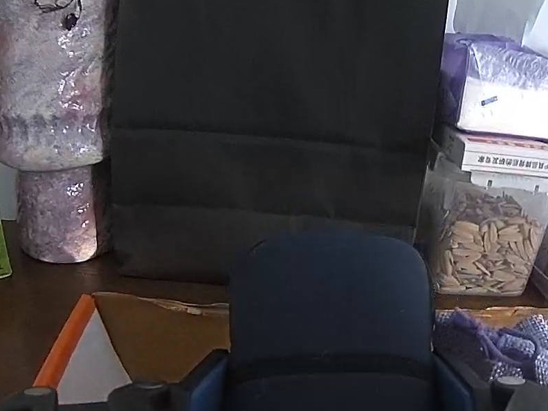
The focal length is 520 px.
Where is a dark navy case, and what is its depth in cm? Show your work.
Location: (329, 317)
Edges: (228, 367), (434, 363)
Apparent span = sqrt((434 - 228)**2 + (367 - 363)**2) = 206 px
True span ~ 5.6 cm
Distance from the camera = focal length * true span / apparent span = 520 * 5.6 / 206 = 14.1 cm
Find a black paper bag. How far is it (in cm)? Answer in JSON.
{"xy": [281, 82], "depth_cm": 37.6}
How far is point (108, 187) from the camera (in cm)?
43.0
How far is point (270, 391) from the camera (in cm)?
12.5
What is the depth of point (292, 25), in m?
0.36
